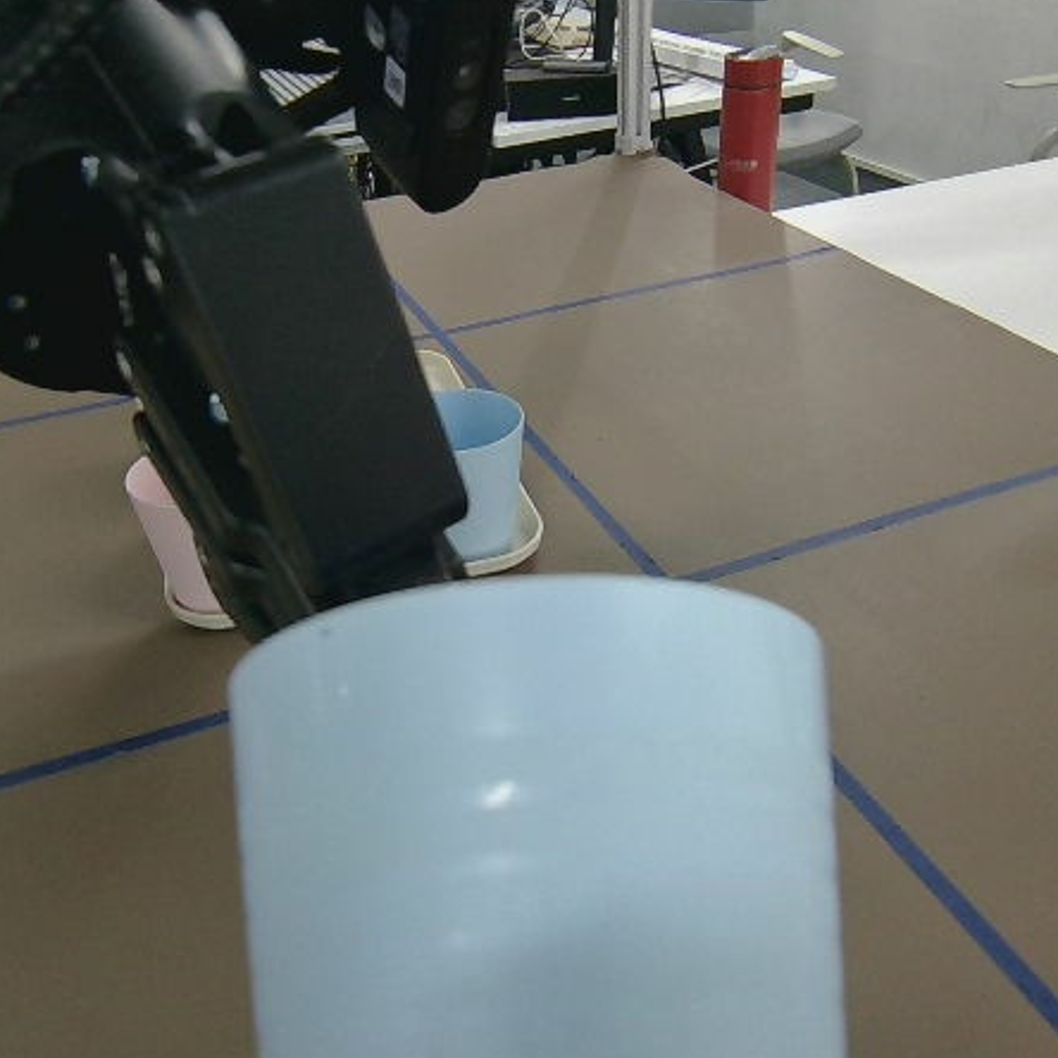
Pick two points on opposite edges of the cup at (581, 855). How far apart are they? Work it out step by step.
True span ~ 8.0 cm
Edge pixels: (244, 868), (835, 846)
Apparent span = sqrt((835 - 244)**2 + (868 - 846)**2) = 591 px
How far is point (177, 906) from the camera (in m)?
0.459
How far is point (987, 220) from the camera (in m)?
1.379
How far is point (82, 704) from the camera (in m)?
0.570
